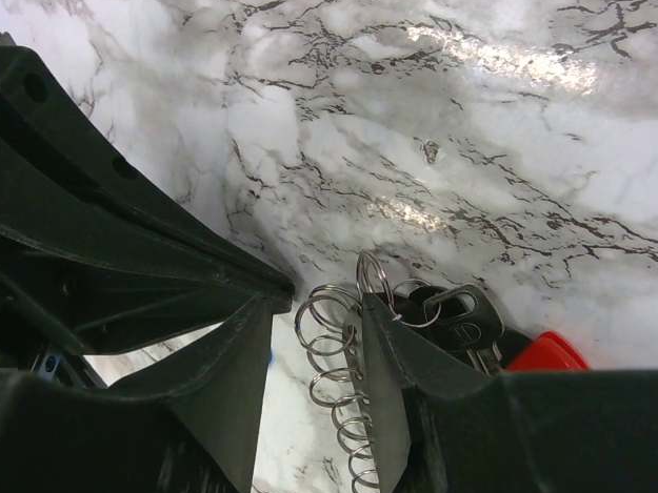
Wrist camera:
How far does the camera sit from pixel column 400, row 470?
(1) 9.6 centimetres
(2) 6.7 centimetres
2
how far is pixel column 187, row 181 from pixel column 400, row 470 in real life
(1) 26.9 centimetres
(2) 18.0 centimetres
2
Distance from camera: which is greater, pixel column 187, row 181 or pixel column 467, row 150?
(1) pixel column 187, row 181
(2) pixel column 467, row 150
1
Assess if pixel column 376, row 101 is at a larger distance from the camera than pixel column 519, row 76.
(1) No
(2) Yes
2
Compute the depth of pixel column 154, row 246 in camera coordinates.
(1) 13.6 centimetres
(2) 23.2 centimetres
1
